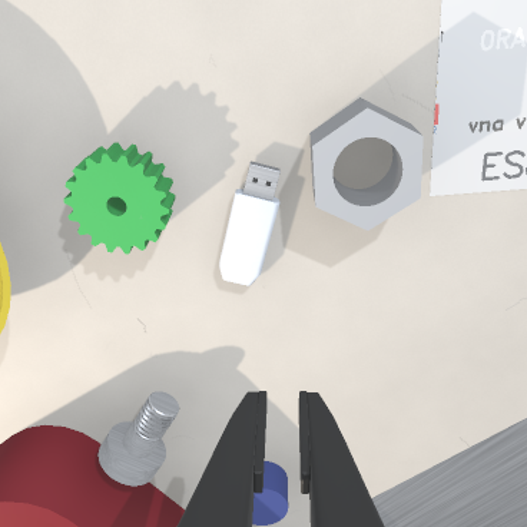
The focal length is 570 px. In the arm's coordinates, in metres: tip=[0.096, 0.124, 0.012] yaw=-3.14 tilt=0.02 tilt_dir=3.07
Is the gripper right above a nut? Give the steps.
Nut: pixel (383, 192)
Where the gripper would land: (280, 257)
Error right in the image ≈ 0.038 m
Error up in the image ≈ 0.033 m
Image right, in the arm's axes = (cos(yaw), sin(yaw)) = (cos(-3.14), sin(-3.14)) = (-1.000, -0.002)
Image up, in the arm's axes = (-sin(yaw), cos(yaw)) = (0.002, -1.000)
Move = error right × image right + error up × image up = 0.038 × (-1.000, -0.002) + 0.033 × (0.002, -1.000) = (-0.038, -0.033) m
New position = tip + move = (0.096, 0.124) + (-0.038, -0.033) = (0.058, 0.091) m
Length of the move = √((-0.038)² + (-0.033)²) = 0.050 m
Lined up (within 0.02 m)? 0.050 ≥ 0.02, so no
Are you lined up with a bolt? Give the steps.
Bolt: pixel (138, 443)
Where the gripper would land: (280, 257)
Error right in the image ≈ -0.067 m
Error up in the image ≈ -0.085 m
Image right, in the arm's axes = (cos(yaw), sin(yaw)) = (cos(-3.14), sin(-3.14)) = (-1.000, -0.002)
Image up, in the arm's axes = (-sin(yaw), cos(yaw)) = (0.002, -1.000)
Move = error right × image right + error up × image up = -0.067 × (-1.000, -0.002) + (-0.085) × (0.002, -1.000) = (0.067, 0.085) m
New position = tip + move = (0.096, 0.124) + (0.067, 0.085) = (0.163, 0.209) m
Length of the move = √(0.067² + 0.085²) = 0.108 m
Lined up (within 0.02 m)? 0.108 ≥ 0.02, so no
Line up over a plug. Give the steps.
Plug: pixel (249, 225)
Where the gripper would land: (280, 257)
Error right in the image ≈ -0.013 m
Error up in the image ≈ 0.017 m
Image right, in the arm's axes = (cos(yaw), sin(yaw)) = (cos(-3.14), sin(-3.14)) = (-1.000, -0.002)
Image up, in the arm's axes = (-sin(yaw), cos(yaw)) = (0.002, -1.000)
Move = error right × image right + error up × image up = -0.013 × (-1.000, -0.002) + 0.017 × (0.002, -1.000) = (0.013, -0.017) m
New position = tip + move = (0.096, 0.124) + (0.013, -0.017) = (0.109, 0.107) m
Length of the move = √(0.013² + (-0.017)²) = 0.021 m
Lined up before moving (within 0.02 m)? 0.021 ≥ 0.02, so no
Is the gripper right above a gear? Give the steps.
Gear: pixel (126, 184)
Where the gripper would land: (280, 257)
Error right in the image ≈ -0.058 m
Error up in the image ≈ 0.037 m
Image right, in the arm's axes = (cos(yaw), sin(yaw)) = (cos(-3.14), sin(-3.14)) = (-1.000, -0.002)
Image up, in the arm's axes = (-sin(yaw), cos(yaw)) = (0.002, -1.000)
Move = error right × image right + error up × image up = -0.058 × (-1.000, -0.002) + 0.037 × (0.002, -1.000) = (0.058, -0.037) m
New position = tip + move = (0.096, 0.124) + (0.058, -0.037) = (0.154, 0.087) m
Length of the move = √(0.058² + (-0.037)²) = 0.069 m
Lined up (within 0.02 m)? 0.069 ≥ 0.02, so no
